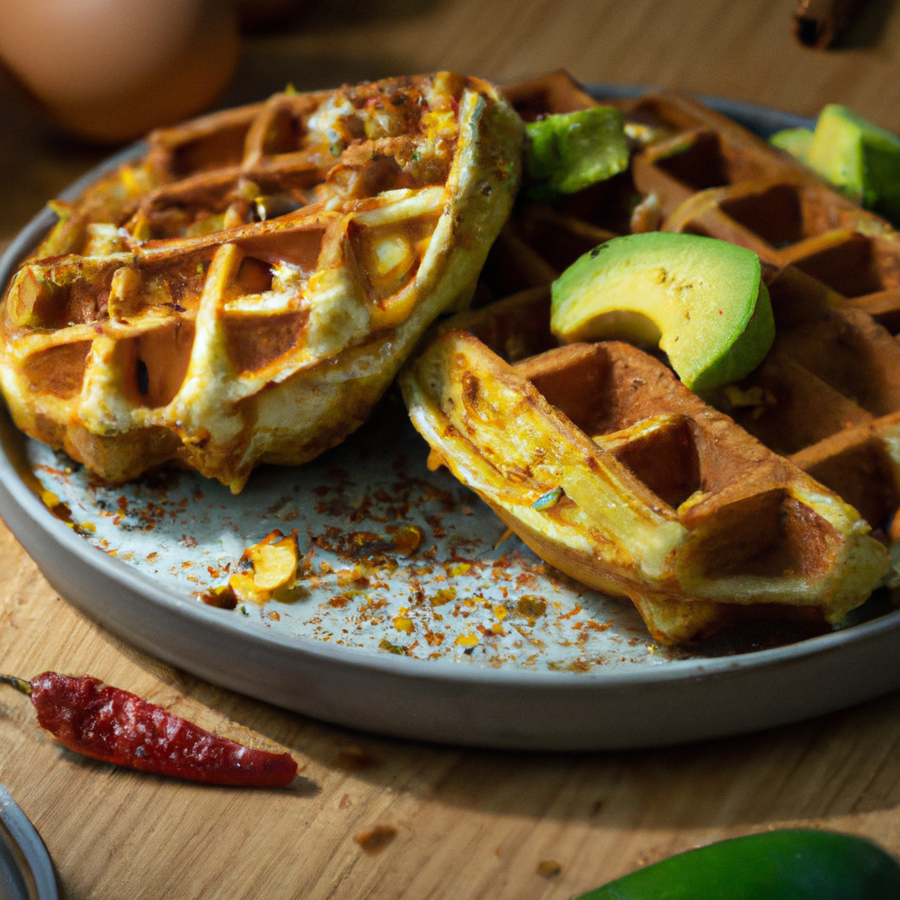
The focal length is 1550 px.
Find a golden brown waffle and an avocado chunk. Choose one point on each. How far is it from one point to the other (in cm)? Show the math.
Golden brown waffle: at (642, 485), depth: about 28.9 cm
Avocado chunk: at (671, 303), depth: about 30.5 cm
Gap across the image: about 3.6 cm
Depth gap = 30.5 - 28.9 = 1.6 cm
Total distance = sqrt(gap across the image^2 + depth gap^2) = sqrt(3.6^2 + 1.6^2) = 3.9 cm
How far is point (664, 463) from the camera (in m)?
0.301
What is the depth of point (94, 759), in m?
0.296
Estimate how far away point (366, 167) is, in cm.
32.3
